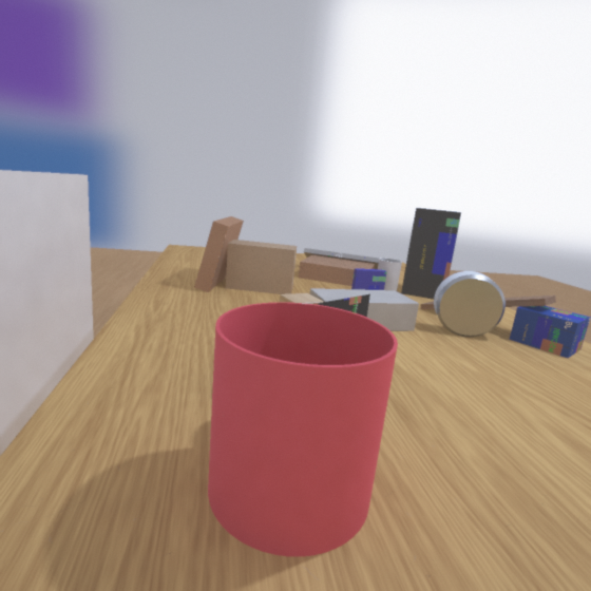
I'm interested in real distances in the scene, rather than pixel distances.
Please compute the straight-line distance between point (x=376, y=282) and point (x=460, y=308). around 205 millimeters
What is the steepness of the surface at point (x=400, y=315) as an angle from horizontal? around 90 deg
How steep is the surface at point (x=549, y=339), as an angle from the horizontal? around 90 deg
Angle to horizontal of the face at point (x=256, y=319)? around 90 deg
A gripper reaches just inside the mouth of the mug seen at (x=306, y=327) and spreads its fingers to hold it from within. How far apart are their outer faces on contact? around 90 millimeters
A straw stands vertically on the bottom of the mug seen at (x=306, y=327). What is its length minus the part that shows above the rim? around 95 millimeters
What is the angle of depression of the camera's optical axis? around 15 deg
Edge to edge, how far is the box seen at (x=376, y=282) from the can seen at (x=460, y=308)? around 160 millimeters
